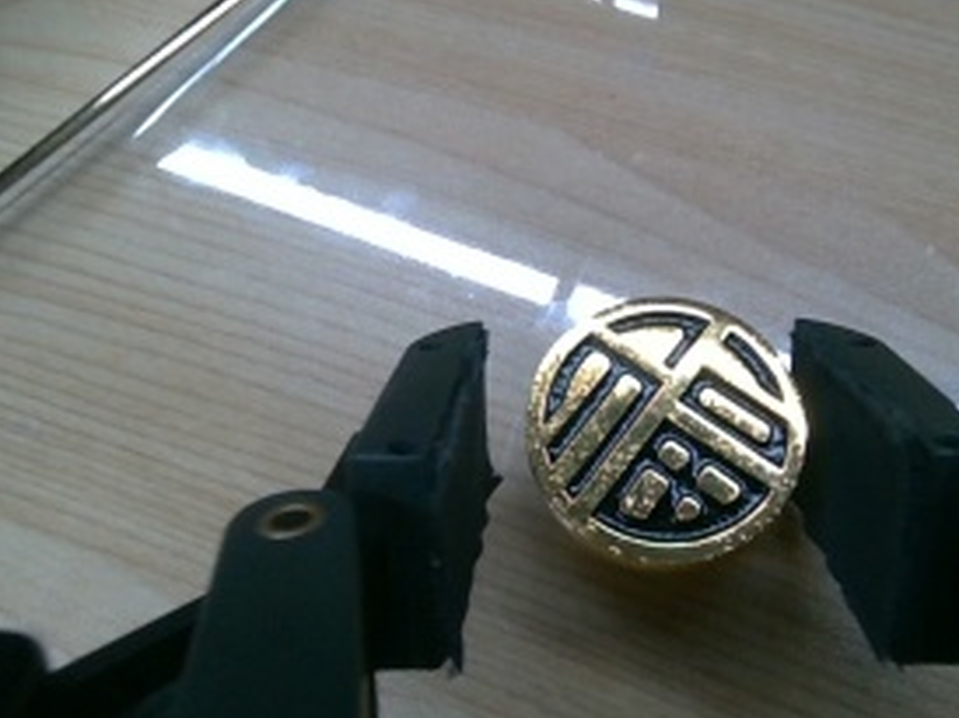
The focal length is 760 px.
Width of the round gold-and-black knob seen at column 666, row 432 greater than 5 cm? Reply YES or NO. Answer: NO
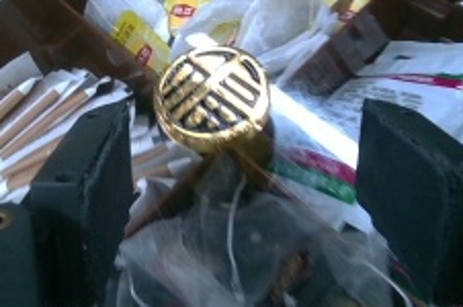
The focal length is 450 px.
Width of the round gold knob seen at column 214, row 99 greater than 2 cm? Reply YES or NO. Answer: YES
